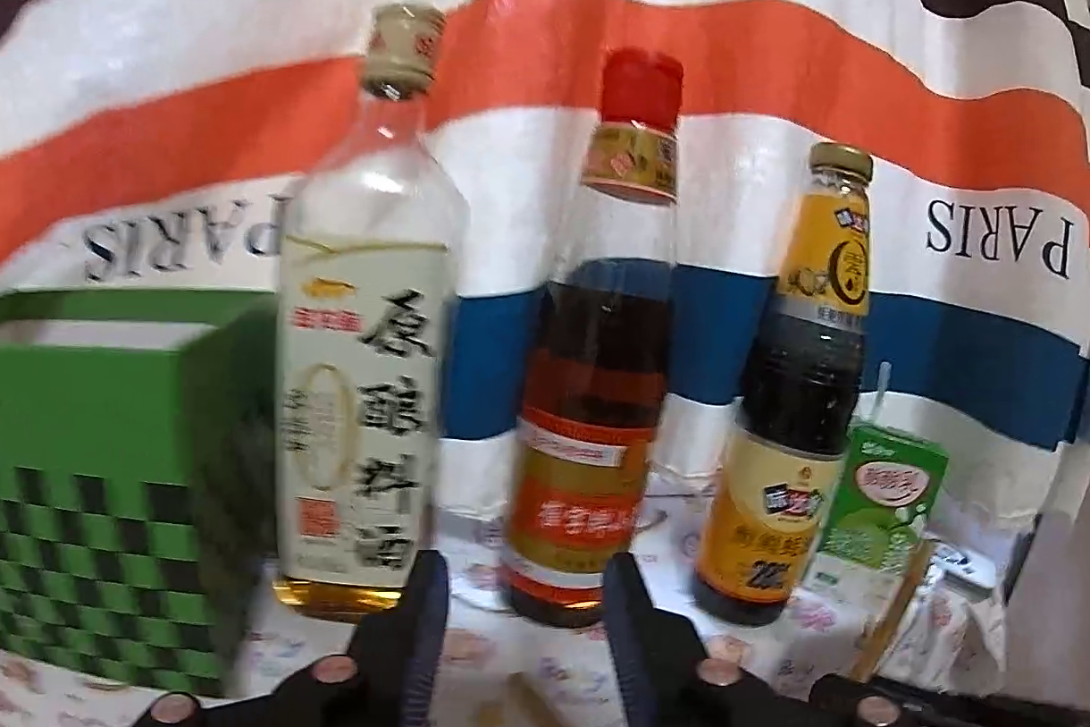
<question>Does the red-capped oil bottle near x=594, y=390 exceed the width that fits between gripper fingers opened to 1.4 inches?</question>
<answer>Yep.</answer>
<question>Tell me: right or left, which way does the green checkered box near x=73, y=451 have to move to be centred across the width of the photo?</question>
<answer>Right.</answer>
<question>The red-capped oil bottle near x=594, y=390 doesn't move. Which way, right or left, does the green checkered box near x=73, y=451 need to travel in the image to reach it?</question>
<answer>Right.</answer>
